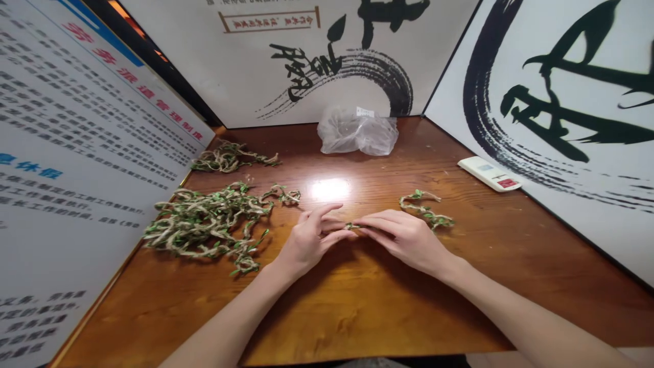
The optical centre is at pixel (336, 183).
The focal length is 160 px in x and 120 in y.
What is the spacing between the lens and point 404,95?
0.51 metres

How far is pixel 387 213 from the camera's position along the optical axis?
24.4 centimetres

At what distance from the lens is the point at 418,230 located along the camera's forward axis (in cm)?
19.9

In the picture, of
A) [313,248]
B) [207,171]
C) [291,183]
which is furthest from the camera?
[207,171]

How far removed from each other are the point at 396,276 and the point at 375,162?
0.31 meters

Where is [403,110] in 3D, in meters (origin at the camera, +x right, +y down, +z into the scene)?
(0.231, -0.334, 0.551)

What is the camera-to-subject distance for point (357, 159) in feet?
1.40

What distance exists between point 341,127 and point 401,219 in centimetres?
36.1

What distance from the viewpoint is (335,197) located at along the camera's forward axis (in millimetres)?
343

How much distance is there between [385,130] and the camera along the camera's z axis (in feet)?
1.40

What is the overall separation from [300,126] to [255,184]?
0.31 metres

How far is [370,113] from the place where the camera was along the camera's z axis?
402 mm

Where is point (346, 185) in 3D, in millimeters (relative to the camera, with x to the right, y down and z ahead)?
(24, 7, 363)

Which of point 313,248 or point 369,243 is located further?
point 369,243

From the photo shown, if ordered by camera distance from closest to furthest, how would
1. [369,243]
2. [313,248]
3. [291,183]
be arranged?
1. [313,248]
2. [369,243]
3. [291,183]

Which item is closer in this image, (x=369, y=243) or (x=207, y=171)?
(x=369, y=243)

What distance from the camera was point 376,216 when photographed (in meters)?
0.24

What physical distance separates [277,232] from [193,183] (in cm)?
29.3

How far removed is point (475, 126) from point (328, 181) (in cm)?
41.3

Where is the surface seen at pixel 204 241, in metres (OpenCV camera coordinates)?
(-0.237, 0.141, 0.291)

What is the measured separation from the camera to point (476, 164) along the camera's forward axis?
0.36m

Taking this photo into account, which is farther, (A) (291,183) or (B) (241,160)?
(B) (241,160)

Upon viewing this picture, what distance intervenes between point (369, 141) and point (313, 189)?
211 millimetres
